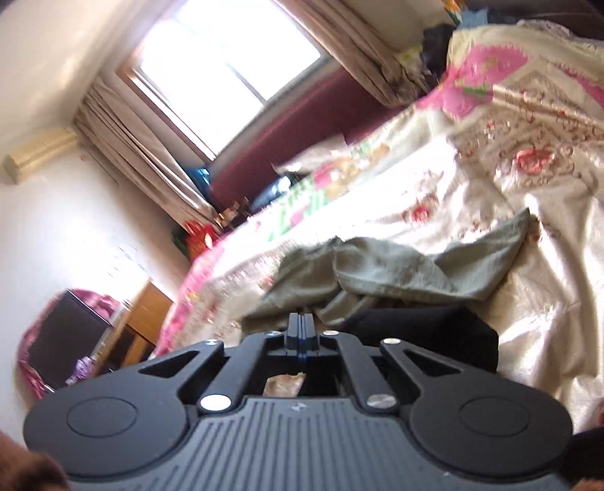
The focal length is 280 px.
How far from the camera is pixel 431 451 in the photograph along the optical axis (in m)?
0.040

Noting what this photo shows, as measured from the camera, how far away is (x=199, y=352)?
0.079 m

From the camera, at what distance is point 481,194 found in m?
0.410

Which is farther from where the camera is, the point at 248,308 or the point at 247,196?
the point at 247,196

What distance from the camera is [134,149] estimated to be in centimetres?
203.2

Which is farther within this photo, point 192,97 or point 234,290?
point 192,97

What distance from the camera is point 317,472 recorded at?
3.9 centimetres

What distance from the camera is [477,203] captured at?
40.8cm

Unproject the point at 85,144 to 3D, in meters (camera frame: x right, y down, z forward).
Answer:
(-2.043, -1.058, 1.976)

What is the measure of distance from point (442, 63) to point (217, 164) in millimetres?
1861

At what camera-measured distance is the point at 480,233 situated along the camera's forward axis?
37.1cm

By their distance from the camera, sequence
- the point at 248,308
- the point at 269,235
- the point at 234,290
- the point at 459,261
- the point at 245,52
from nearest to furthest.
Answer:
1. the point at 459,261
2. the point at 248,308
3. the point at 234,290
4. the point at 269,235
5. the point at 245,52

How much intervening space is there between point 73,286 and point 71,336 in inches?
16.58

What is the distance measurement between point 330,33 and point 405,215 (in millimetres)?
1677

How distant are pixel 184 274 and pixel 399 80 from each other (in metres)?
2.353

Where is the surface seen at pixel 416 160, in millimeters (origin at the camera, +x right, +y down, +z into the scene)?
(289, -230, 616)

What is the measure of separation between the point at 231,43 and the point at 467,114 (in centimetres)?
203.8

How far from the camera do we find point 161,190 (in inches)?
85.34

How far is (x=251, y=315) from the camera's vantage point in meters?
0.575

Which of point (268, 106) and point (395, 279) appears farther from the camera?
point (268, 106)

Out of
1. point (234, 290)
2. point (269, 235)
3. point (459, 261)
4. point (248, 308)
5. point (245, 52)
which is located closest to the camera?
point (459, 261)

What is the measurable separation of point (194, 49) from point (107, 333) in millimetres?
2262

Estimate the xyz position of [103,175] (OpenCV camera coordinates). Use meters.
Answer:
(-1.792, -0.728, 2.062)
